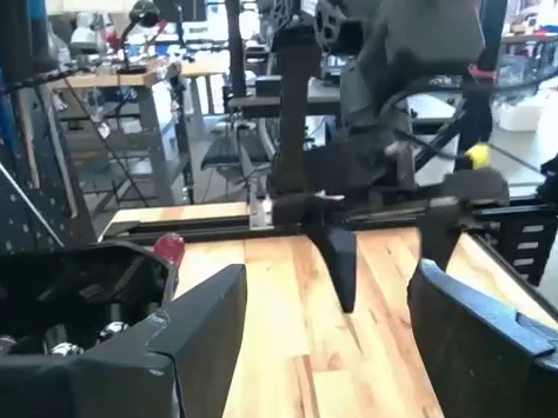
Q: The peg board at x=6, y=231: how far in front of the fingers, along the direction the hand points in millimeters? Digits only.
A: 149
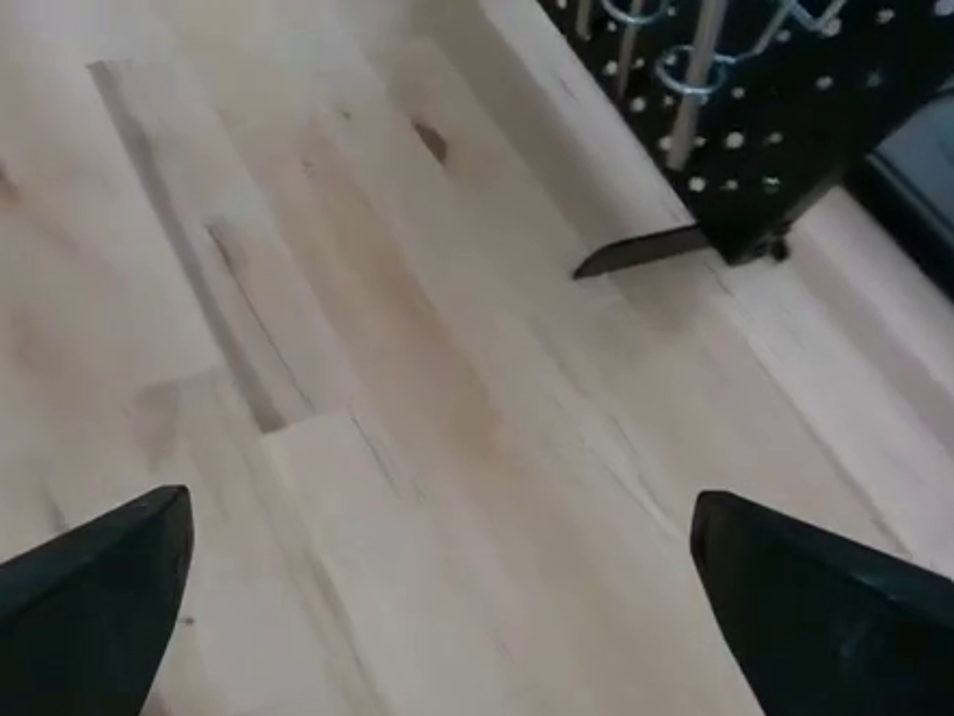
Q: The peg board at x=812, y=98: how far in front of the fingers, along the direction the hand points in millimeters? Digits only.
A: 177
